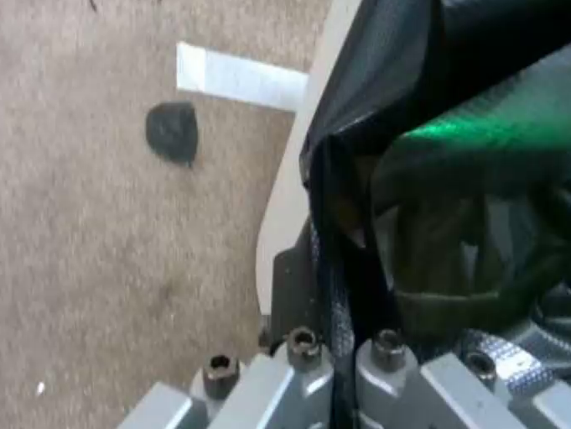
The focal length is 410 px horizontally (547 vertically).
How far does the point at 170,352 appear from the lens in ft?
1.03

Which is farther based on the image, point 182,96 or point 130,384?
point 182,96

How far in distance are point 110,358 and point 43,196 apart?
114 mm

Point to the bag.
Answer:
[521, 107]

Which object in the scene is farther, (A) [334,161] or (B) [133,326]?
(B) [133,326]

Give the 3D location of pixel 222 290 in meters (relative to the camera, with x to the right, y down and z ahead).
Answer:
(-0.054, 0.049, 0.348)

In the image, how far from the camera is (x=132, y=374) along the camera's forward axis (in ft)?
0.98

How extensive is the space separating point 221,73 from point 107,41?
0.11 meters

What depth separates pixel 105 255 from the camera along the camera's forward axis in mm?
323

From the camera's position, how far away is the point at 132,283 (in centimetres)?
32.3

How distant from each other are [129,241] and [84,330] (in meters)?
0.06

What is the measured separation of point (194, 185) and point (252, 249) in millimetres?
69

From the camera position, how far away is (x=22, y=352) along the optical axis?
0.28 m

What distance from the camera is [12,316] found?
283 millimetres

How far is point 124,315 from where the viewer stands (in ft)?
1.02

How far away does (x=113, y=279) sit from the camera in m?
0.32

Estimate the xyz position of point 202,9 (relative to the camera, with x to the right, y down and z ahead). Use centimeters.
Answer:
(-9.3, -17.1, 46.7)

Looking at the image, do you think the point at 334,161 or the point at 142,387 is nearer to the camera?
the point at 334,161
